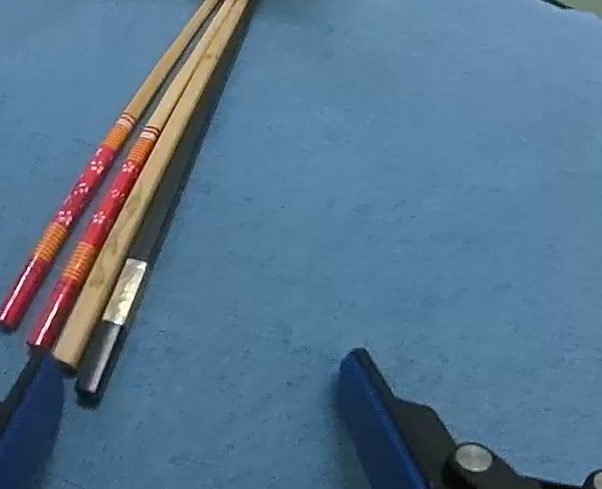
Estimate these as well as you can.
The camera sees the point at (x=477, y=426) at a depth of 12.5 cm.
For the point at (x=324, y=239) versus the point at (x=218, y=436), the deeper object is the point at (x=324, y=239).
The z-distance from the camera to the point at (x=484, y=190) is 18.1 cm.
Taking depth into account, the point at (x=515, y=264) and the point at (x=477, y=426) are 6.0 cm apart.
